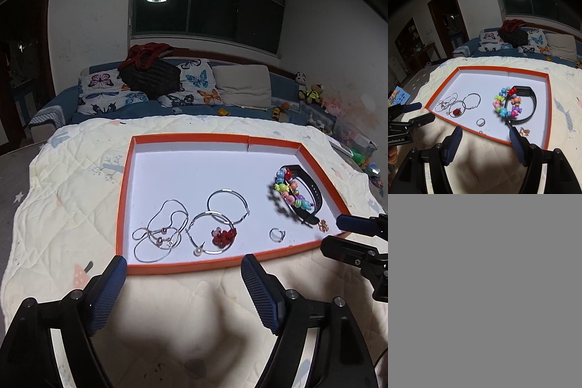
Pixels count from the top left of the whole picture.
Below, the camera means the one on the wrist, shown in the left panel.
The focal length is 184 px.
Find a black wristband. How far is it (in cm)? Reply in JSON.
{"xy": [313, 190], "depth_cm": 22.9}
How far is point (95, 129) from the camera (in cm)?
29.0
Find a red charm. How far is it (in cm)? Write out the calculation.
Pixel: (223, 235)
Endpoints: (212, 237), (234, 238)
Apparent size = sqrt((234 - 212)^2 + (238 - 237)^2) = 22 px
True size ≈ 2.3 cm
Distance from the camera = focal length * true size / apparent size = 184 * 2.3 / 22 = 19.2 cm
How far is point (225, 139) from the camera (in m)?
0.266
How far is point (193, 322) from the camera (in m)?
0.137
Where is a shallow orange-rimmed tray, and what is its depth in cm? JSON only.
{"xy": [213, 265], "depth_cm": 15.4}
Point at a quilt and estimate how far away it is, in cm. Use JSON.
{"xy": [69, 209], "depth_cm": 19.6}
